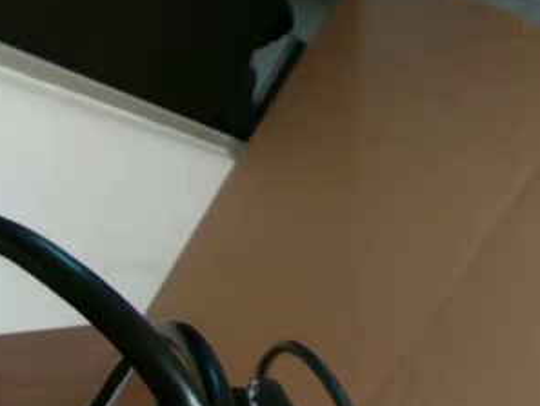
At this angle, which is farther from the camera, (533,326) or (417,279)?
(417,279)

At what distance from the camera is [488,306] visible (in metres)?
0.864

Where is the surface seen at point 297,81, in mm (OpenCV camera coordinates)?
(44, -208, 1015)

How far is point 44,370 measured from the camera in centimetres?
81.1

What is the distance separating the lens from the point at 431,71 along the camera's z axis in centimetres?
91.3

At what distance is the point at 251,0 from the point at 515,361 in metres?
0.676

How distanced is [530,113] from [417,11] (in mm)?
229

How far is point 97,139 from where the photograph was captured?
0.749 m

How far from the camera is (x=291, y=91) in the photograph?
1018mm

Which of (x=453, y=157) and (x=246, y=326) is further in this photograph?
(x=246, y=326)

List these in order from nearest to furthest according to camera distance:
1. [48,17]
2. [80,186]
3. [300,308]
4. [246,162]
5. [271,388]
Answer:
[271,388] → [48,17] → [80,186] → [300,308] → [246,162]

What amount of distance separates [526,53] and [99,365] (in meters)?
0.782

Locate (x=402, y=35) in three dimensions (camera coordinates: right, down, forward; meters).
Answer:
(0.204, -0.260, 0.935)

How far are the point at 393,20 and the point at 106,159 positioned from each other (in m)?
0.496

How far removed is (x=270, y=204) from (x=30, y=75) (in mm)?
496

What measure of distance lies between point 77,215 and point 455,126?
0.564m

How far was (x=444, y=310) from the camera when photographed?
88.8 cm

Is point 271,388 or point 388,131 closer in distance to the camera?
point 271,388

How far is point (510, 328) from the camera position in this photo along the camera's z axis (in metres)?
0.850

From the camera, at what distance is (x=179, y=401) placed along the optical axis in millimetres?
76

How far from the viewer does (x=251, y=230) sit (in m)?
1.032

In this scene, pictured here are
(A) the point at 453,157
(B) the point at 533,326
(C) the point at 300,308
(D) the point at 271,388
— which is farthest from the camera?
(C) the point at 300,308

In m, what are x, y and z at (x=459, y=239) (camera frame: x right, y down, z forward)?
(0.274, 0.053, 0.886)
